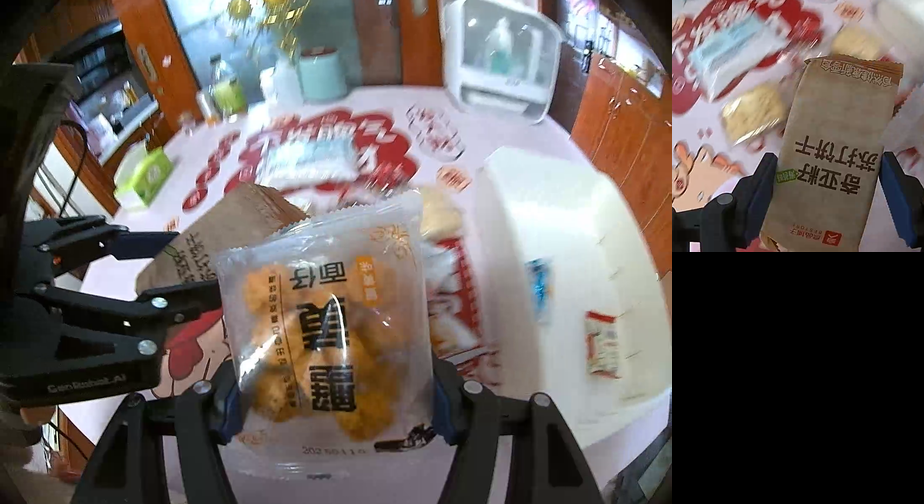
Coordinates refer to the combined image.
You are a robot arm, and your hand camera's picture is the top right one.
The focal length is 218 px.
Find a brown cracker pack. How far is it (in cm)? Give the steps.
Position in the image: (830, 146)
Edge pixels: (779, 154), (877, 177)
Span in pixels = sqrt((877 - 779)**2 + (177 - 154)**2) = 101 px
Actual span ~ 5.4 cm
Depth = focal length * actual span / span in pixels = 218 * 5.4 / 101 = 11.7 cm
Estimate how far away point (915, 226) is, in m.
0.065
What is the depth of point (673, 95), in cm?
31.5
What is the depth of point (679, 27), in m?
0.399
